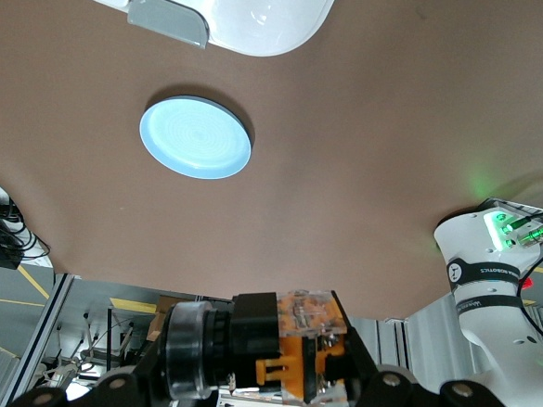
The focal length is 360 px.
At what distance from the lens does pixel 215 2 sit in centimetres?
28.4

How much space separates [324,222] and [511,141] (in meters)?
0.387

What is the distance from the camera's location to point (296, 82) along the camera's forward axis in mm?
513

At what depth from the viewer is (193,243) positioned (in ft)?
3.060

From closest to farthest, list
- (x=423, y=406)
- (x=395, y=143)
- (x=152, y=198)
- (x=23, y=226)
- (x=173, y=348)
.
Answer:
(x=423, y=406), (x=173, y=348), (x=395, y=143), (x=152, y=198), (x=23, y=226)

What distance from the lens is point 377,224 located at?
79.0 centimetres

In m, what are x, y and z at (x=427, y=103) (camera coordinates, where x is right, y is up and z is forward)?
(0.229, 0.147, 0.520)

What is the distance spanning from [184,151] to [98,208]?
1.051 feet

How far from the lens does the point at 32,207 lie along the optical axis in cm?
85.3

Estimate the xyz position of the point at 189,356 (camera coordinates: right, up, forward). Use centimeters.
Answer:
(-2.8, -5.3, 12.5)

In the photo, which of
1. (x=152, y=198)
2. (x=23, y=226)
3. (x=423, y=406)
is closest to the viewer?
(x=423, y=406)

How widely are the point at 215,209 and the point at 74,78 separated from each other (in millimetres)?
367

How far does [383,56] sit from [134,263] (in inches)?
35.24

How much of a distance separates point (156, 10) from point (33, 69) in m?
0.356

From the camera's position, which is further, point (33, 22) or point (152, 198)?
point (152, 198)

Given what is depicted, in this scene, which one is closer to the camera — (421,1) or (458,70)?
(421,1)

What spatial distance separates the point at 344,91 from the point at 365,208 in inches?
11.78

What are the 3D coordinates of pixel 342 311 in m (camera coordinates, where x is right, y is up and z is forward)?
(0.028, -0.043, 0.142)

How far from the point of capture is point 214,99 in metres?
0.551

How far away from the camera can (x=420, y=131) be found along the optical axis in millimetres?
564

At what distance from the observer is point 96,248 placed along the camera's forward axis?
100.9cm

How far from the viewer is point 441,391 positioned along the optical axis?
0.100 metres

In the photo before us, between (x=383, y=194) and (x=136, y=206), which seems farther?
(x=136, y=206)
